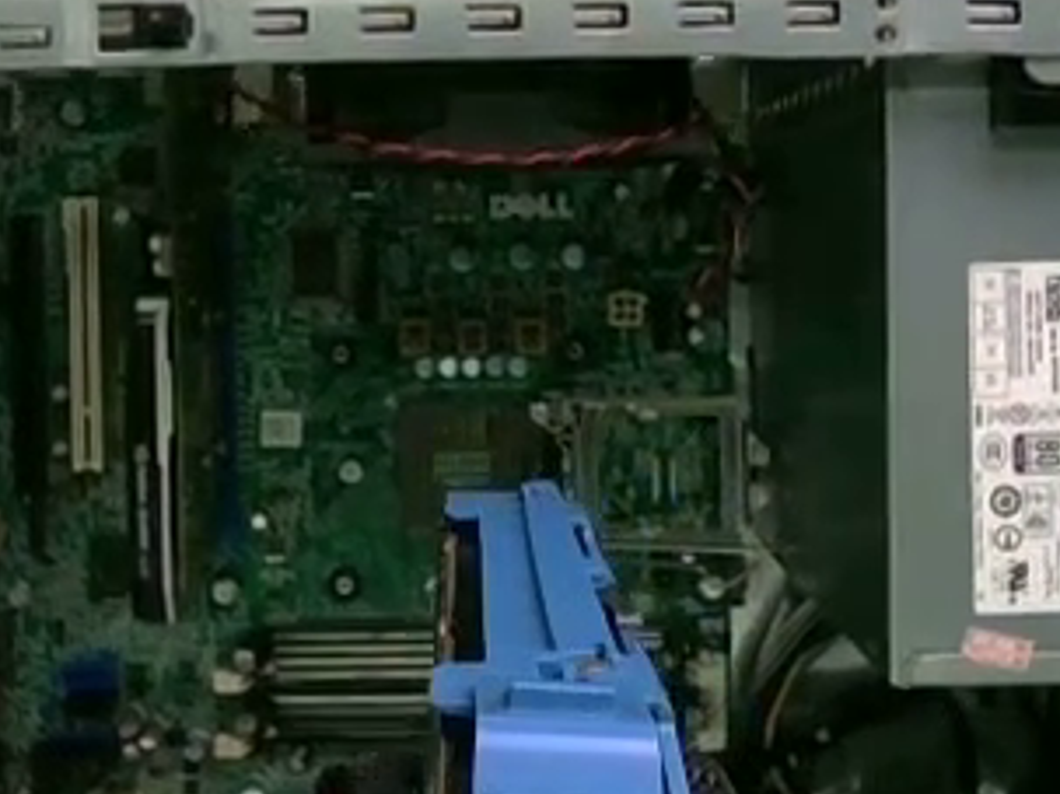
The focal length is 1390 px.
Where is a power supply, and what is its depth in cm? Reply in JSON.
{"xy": [1058, 372], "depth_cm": 30.1}
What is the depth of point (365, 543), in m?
0.447
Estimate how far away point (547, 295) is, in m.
0.444
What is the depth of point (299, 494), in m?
0.447
